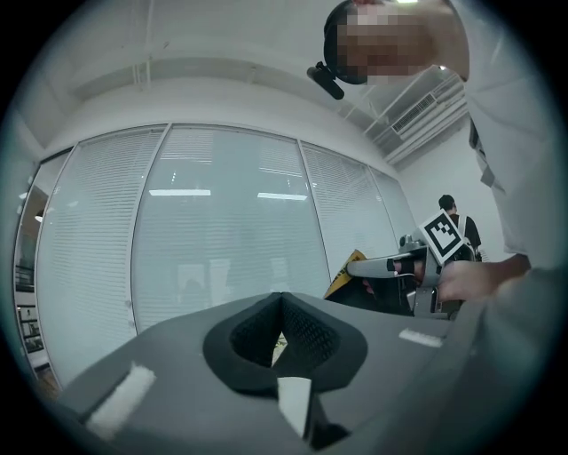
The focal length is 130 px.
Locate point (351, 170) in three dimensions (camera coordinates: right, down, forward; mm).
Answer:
(732, -624, 1324)

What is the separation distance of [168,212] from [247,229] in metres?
0.430

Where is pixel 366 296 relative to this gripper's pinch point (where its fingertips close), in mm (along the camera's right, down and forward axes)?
(131, 65, 83)

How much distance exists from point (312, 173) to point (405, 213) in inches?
68.85

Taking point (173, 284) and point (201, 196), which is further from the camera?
point (201, 196)

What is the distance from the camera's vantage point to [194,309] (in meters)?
0.480

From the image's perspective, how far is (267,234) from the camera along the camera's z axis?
73.2cm

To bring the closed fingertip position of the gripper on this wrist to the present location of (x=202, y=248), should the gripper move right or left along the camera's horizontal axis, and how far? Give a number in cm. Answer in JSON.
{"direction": "left", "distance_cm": 40.1}

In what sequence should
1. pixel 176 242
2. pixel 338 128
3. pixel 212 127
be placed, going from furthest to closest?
pixel 338 128, pixel 212 127, pixel 176 242

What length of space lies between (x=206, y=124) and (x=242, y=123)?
0.966ft

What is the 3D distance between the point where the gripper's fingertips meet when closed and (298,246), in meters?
0.678

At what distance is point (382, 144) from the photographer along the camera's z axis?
208.5 centimetres

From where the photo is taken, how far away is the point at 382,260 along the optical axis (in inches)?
6.58

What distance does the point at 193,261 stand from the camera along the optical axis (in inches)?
21.53

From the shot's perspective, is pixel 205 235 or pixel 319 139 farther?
pixel 319 139

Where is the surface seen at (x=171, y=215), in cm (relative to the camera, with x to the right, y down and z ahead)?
(-57.3, -5.7, 56.2)

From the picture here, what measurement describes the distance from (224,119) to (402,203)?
2583 millimetres

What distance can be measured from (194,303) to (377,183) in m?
2.138

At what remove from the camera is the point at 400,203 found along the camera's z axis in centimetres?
167.8

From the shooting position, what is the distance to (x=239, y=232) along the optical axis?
2.216 feet

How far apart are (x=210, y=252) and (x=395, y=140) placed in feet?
11.058

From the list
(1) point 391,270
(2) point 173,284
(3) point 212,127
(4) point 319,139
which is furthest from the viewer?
(4) point 319,139

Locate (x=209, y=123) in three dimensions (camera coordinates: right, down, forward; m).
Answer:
(-0.583, -0.812, 0.812)

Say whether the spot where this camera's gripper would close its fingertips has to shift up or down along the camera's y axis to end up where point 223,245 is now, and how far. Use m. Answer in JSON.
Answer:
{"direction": "down", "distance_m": 0.041}

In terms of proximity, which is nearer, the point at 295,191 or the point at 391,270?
the point at 391,270

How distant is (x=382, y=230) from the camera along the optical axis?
47.63 inches

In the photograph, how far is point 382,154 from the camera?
6.926ft
